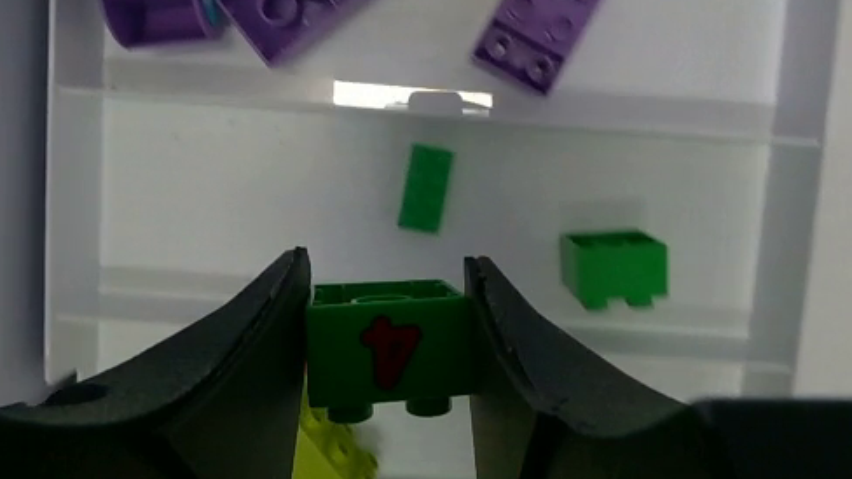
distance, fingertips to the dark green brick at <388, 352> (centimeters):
2.8
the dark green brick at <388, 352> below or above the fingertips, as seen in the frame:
below
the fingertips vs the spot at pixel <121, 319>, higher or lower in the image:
higher
